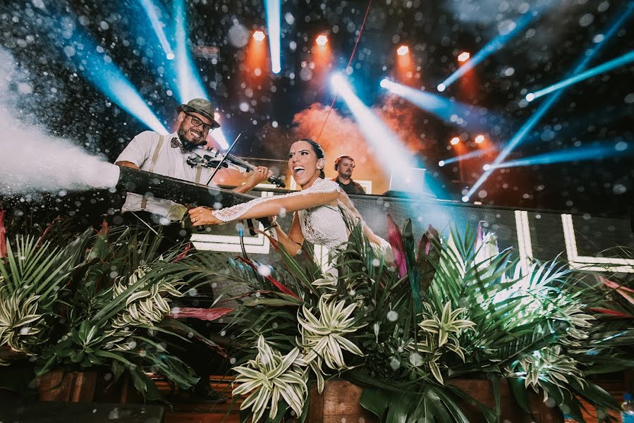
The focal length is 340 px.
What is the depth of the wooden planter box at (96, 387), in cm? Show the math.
Endpoints: (35, 387), (137, 391)
Physical span: about 21.9 cm
Span in pixels = sqrt((137 - 35)^2 + (391 - 387)^2) = 102 px
Distance = focal length * physical span / span in pixels = 340 * 21.9 / 102 = 73.0 cm
